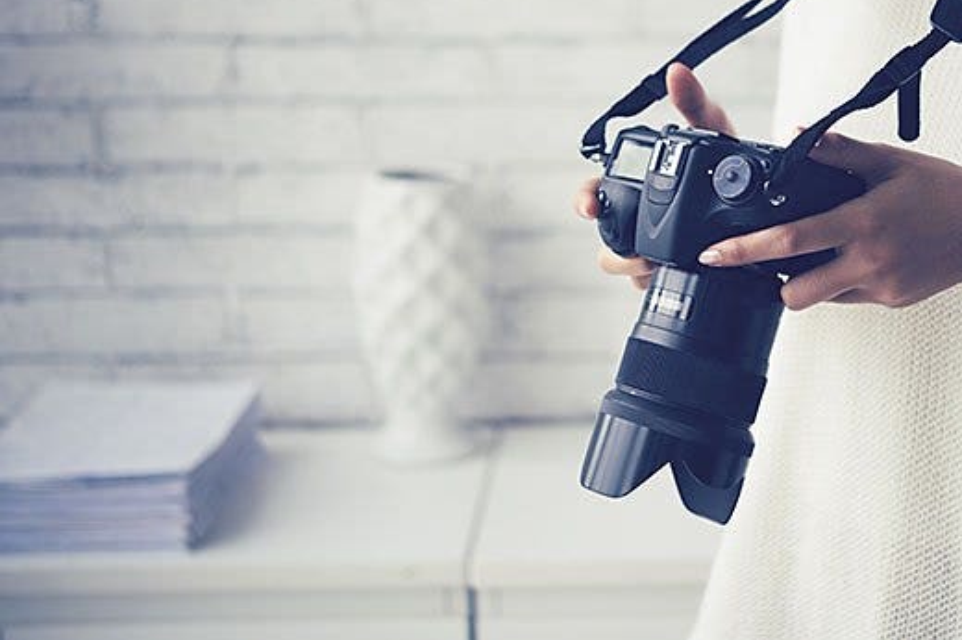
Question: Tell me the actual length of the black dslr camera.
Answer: Roughly 8.0 in.

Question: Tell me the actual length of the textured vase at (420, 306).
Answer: Roughly 9.7 in.

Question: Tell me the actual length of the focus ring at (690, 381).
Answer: Roughly 3.1 in.

